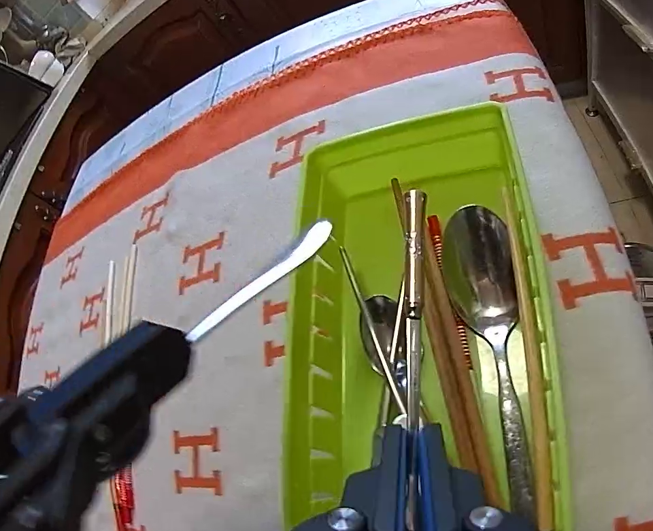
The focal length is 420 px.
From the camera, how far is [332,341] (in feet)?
0.720

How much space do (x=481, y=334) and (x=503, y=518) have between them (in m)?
0.126

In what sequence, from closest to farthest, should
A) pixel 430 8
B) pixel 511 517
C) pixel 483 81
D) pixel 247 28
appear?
1. pixel 511 517
2. pixel 483 81
3. pixel 430 8
4. pixel 247 28

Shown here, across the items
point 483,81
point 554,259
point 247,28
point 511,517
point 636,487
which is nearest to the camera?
point 511,517

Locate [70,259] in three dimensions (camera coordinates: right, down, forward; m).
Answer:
(-0.346, -0.022, 0.483)

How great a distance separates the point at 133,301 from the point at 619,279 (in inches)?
14.69

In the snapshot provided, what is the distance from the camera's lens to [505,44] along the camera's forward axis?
11.13 inches

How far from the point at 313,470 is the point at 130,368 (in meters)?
0.109

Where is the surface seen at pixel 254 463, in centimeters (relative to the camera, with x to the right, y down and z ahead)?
(-4.7, 11.4, 22.5)

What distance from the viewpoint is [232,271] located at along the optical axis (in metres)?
0.300

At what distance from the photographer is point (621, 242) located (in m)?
0.182

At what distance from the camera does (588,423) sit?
0.151m

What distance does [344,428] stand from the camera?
0.204 meters

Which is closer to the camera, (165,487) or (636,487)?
(636,487)

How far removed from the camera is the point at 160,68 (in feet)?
2.940

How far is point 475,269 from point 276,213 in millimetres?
164

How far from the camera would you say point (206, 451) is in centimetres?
24.6

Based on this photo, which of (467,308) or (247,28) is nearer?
(467,308)

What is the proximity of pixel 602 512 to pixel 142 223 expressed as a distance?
0.442m

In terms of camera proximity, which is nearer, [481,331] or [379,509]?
[379,509]

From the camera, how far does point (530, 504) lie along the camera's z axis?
0.461 feet

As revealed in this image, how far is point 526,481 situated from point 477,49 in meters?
0.312

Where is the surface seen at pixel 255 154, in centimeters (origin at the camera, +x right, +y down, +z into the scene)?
(-6.4, -9.7, 35.3)
